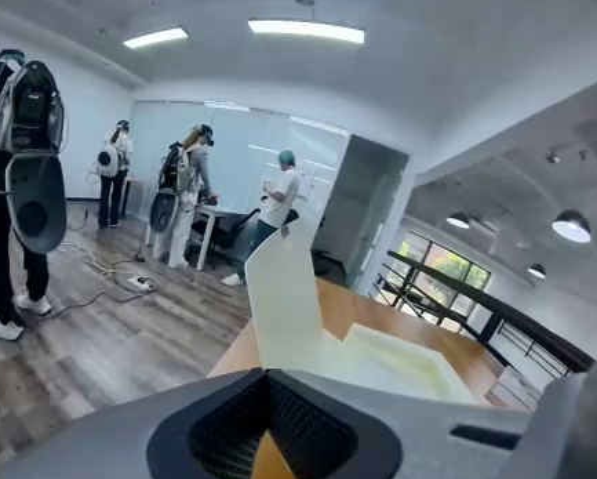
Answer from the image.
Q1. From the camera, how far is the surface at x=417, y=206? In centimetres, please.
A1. 530.9 cm from the camera.

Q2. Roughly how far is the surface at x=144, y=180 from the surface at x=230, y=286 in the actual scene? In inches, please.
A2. Straight line: 112.6 in.

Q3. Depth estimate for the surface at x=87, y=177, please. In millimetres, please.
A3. Estimated at 2804 mm.

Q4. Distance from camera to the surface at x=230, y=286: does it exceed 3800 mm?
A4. No

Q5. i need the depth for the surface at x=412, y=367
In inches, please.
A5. 14.9 in, roughly.

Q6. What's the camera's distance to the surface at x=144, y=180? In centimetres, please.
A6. Roughly 316.7 cm from the viewpoint.

